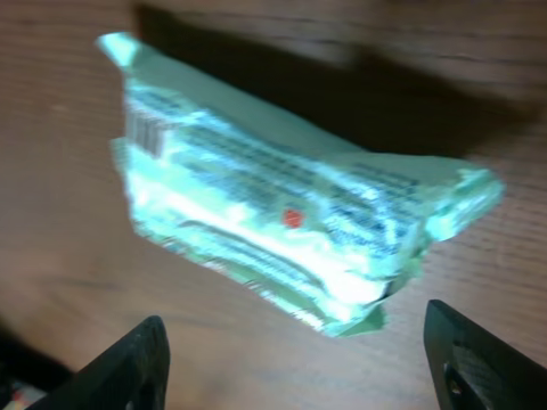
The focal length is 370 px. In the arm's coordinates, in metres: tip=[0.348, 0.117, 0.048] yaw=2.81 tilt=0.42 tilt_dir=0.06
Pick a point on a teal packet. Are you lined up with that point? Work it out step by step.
Teal packet: at (309, 215)
Where the gripper would land: (309, 288)
Gap right in the picture ~ -0.002 m
Gap up in the picture ~ 0.025 m
Picture right, in the arm's axes = (cos(yaw), sin(yaw)) = (cos(2.81), sin(2.81)) = (-0.946, 0.326)
Picture up, in the arm's axes = (-sin(yaw), cos(yaw)) = (-0.326, -0.946)
Move = gap right * picture right + gap up * picture up = -0.002 * (-0.946, 0.326) + 0.025 * (-0.326, -0.946) = (-0.006, -0.024) m
New position = tip + move = (0.348, 0.117) + (-0.006, -0.024) = (0.342, 0.093) m
Length of the move = sqrt((-0.006)**2 + (-0.024)**2) = 0.025 m
Lined up (within 0.02 m)? 0.025 >= 0.02, so no
